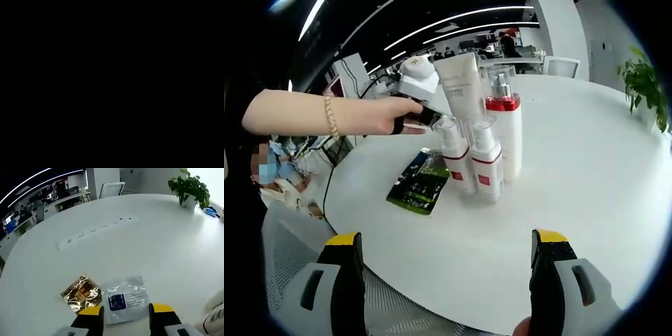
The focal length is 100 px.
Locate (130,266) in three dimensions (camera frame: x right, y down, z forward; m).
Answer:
(0.036, 0.028, 0.184)

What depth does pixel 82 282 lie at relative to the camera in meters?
0.169

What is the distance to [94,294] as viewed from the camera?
0.149m

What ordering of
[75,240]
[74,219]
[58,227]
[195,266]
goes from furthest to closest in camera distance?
[74,219], [58,227], [75,240], [195,266]

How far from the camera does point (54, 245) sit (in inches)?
11.33

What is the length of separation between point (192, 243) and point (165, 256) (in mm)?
130

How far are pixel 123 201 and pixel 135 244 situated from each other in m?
0.502

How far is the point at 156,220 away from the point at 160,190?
237.7cm

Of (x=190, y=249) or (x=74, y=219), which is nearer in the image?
(x=190, y=249)

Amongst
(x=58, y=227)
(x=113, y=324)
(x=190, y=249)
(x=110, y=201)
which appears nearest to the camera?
(x=113, y=324)

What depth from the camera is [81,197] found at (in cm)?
254.9

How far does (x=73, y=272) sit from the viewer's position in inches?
7.50

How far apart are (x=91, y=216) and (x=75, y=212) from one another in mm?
200

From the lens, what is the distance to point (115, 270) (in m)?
0.182

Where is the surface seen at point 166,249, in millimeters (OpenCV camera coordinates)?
(132, -10, 208)

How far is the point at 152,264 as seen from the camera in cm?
18.0

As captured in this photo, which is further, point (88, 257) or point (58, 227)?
point (58, 227)

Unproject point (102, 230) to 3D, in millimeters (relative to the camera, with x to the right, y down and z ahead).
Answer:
(-32, -70, 305)

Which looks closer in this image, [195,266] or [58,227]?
[195,266]

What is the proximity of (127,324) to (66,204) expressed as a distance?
10.577ft

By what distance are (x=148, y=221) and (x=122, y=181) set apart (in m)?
3.352

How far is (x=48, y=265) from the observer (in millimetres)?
218

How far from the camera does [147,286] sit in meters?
0.146
